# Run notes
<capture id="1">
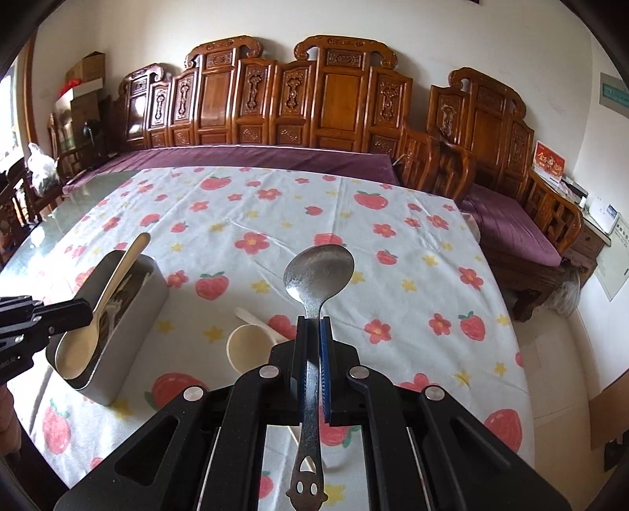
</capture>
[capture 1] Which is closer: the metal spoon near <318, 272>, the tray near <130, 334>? the metal spoon
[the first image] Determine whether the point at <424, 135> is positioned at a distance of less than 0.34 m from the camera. no
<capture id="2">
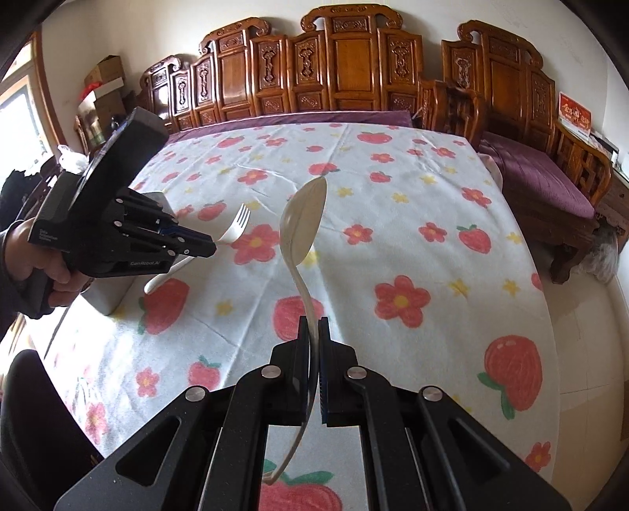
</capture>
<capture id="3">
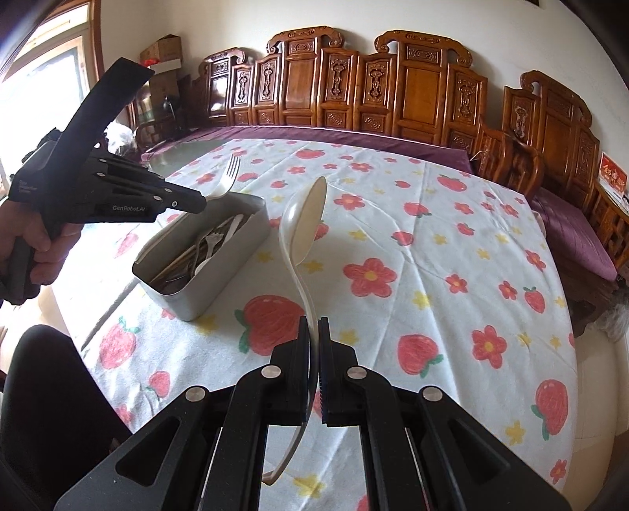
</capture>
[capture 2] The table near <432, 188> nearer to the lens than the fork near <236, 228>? no
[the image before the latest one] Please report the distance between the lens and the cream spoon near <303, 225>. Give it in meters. about 0.137 m
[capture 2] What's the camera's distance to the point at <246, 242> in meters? about 0.292 m
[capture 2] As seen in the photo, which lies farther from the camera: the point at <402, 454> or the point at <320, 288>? the point at <320, 288>
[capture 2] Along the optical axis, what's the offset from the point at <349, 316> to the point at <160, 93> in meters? about 0.987 m
